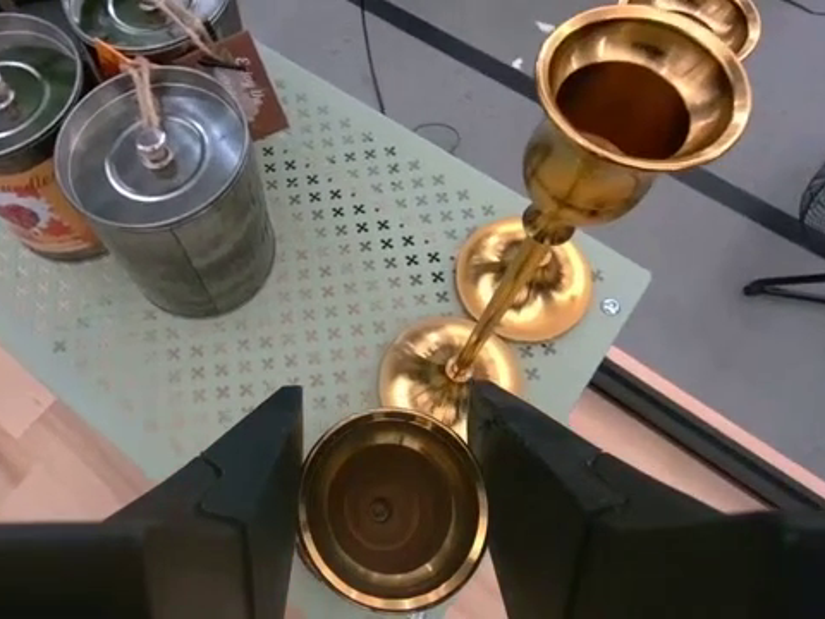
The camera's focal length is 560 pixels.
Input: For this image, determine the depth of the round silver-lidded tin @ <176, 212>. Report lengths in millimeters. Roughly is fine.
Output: 206 mm
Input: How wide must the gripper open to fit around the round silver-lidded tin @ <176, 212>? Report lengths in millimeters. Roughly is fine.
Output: 69 mm
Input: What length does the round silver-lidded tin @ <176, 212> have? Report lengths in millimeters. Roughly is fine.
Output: 112 mm
